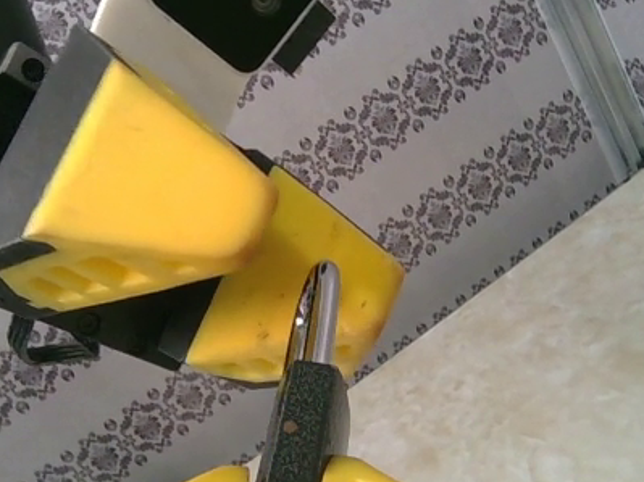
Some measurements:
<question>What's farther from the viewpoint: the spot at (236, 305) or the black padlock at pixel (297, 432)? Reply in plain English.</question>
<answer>Of the spot at (236, 305) and the black padlock at pixel (297, 432), the one sitting further away is the spot at (236, 305).</answer>
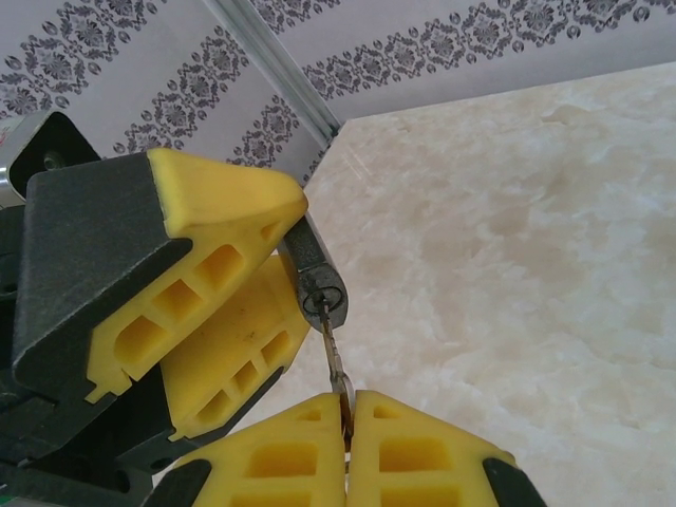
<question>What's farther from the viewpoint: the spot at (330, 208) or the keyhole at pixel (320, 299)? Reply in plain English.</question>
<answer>Of the spot at (330, 208) and the keyhole at pixel (320, 299), the one sitting further away is the spot at (330, 208).</answer>
